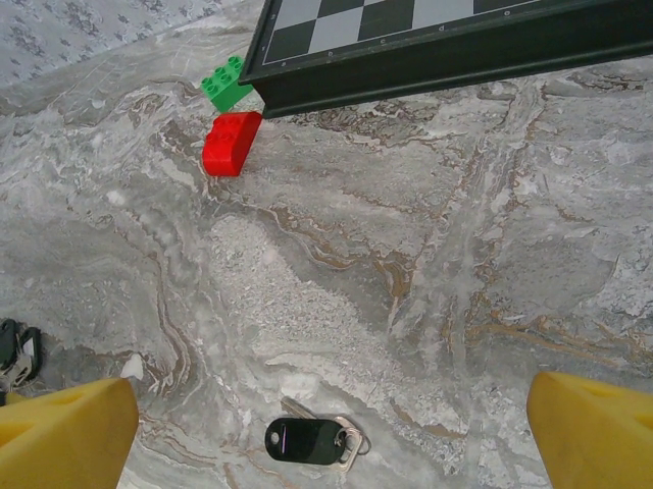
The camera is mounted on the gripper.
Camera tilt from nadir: 35°
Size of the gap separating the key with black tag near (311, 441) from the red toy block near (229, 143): 19.2cm
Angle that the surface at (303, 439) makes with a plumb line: 85°
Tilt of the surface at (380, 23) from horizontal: 0°
